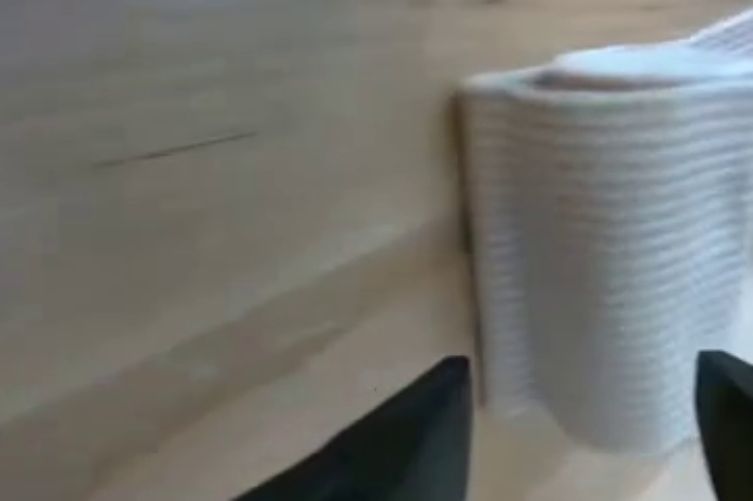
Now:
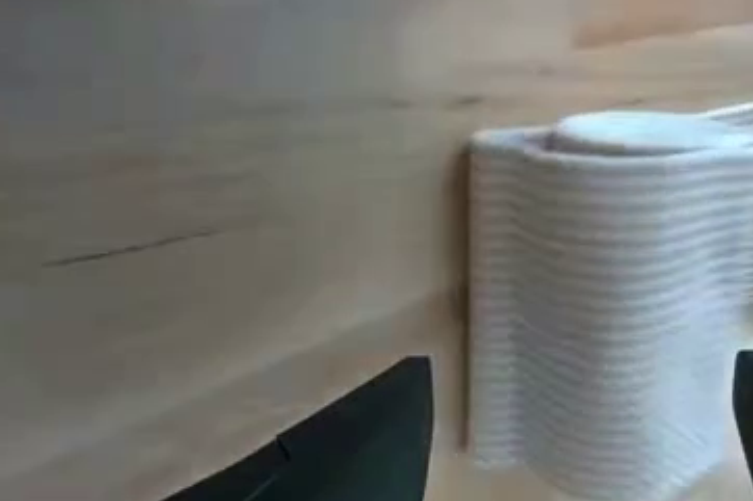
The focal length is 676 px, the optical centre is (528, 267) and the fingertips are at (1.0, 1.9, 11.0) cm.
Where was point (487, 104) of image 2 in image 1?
[510, 5]
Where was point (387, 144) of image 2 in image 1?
[409, 47]
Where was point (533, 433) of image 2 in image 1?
[546, 380]
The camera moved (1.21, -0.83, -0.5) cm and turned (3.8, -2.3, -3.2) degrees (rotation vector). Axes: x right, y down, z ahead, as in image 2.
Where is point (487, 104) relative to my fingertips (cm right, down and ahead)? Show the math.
Same point in image 1: (510, 5)
Lens distortion: small
Without the rotation = (510, 5) rotated by (-3.8, 2.3, 3.2) degrees = (550, 55)
Shift in x = 550 − 487 = 63 px
Pixels from centre = 550 − 528 = 22 px
Depth = (focal length × move right − pixels from centre × move ahead) / shift = (676 × 1.21 − 22 × (-0.5)) / 63 = (817.96 − (-11)) / 63 = 828.96 / 63 = 13.2 cm
Right of the camera = (x − centre x) × depth / focal length = (487 − 528) × 13.2 / 676 = -0.8 cm
Down from the camera = (y − centre y) × depth / focal length = (104 − 267) × 13.2 / 676 = -3.2 cm
From the fingertips = (right, down, depth) − fingertips = (-0.8, -3.2, 13.2) − (1.0, 1.9, 11.0) = (-1.8, -5.1, 2.2) cm
Would closing now pinch that exact spot? no
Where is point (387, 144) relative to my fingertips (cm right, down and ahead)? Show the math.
Same point in image 1: (409, 47)
Lens distortion: small
Without the rotation = (409, 47) rotated by (-3.8, 2.3, 3.2) degrees = (450, 91)
Shift in x = 450 − 387 = 63 px
Pixels from centre = 450 − 528 = -78 px
Depth = (focal length × move right − pixels from centre × move ahead) / shift = (676 × 1.21 − (-78) × (-0.5)) / 63 = (817.96 − 39) / 63 = 778.96 / 63 = 12.4 cm
Right of the camera = (x − centre x) × depth / focal length = (387 − 528) × 12.4 / 676 = -2.6 cm
Down from the camera = (y − centre y) × depth / focal length = (144 − 267) × 12.4 / 676 = -2.3 cm
From the fingertips = (right, down, depth) − fingertips = (-2.6, -2.3, 12.4) − (1.0, 1.9, 11.0) = (-3.6, -4.2, 1.4) cm
Would closing now pinch that exact spot? no
